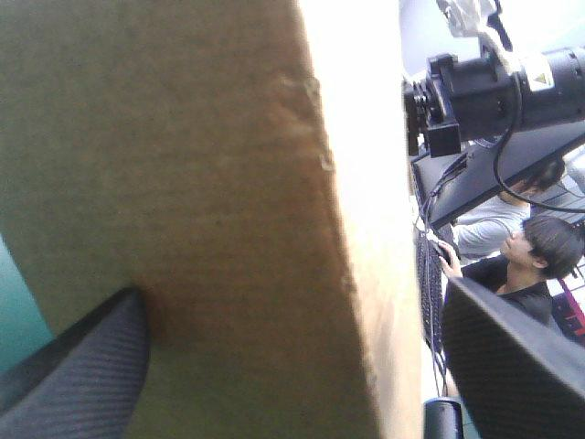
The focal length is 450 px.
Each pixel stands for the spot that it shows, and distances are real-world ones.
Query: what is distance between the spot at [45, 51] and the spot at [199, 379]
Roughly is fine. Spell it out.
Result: nine centimetres
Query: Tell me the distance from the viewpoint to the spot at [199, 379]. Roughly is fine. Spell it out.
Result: thirteen centimetres
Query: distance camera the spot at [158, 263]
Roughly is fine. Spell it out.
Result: eleven centimetres
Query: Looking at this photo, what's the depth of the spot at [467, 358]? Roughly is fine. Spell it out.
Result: eleven centimetres
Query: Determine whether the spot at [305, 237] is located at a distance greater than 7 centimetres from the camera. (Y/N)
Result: Y
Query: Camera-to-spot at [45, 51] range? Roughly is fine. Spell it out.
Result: ten centimetres
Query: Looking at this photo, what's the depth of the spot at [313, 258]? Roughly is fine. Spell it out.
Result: ten centimetres
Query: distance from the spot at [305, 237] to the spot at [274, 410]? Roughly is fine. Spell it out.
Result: five centimetres
